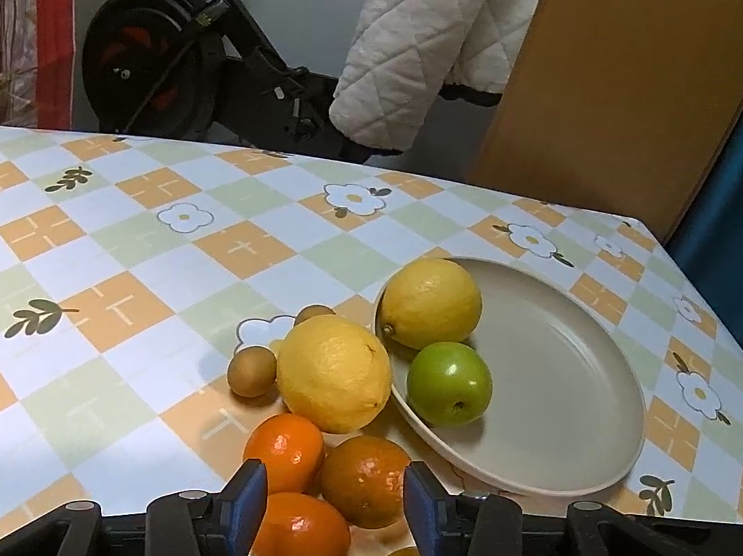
In the depth comparison of the beige plate at (563, 367) and the wooden board at (653, 45), the closer one is the beige plate.
When the quilted blanket at (433, 17) and the checked flower-print cloth at (69, 270) are compared by distance to the camera, the closer is the checked flower-print cloth.
The green apple at (448, 381) is approximately 5 centimetres in width.
The exercise bike at (180, 58) sits 104 centimetres from the camera.
